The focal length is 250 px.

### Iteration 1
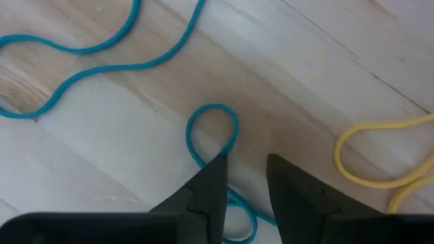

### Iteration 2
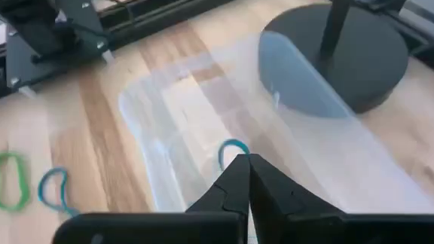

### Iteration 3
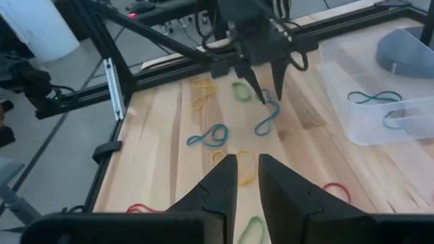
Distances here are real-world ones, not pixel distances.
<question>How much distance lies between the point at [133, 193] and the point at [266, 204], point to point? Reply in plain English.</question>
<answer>Roughly 0.355 m in a straight line.</answer>
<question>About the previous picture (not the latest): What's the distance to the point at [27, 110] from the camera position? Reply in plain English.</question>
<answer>It's 0.302 m away.</answer>
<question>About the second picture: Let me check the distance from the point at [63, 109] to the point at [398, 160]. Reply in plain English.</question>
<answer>Just about 0.355 m.</answer>
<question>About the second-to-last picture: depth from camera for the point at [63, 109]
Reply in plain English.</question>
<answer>About 0.294 m.</answer>
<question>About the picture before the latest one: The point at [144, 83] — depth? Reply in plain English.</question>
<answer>It's roughly 0.300 m from the lens.</answer>
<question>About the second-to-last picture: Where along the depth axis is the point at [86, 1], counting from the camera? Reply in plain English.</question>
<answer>About 0.366 m.</answer>
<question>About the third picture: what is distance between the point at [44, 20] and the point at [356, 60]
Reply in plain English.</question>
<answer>Looks like 4.114 m.</answer>
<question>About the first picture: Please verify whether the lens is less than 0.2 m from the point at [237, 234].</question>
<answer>Yes.</answer>
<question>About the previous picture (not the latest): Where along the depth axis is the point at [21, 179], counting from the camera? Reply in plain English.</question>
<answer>The camera is 0.250 m from the point at [21, 179].</answer>
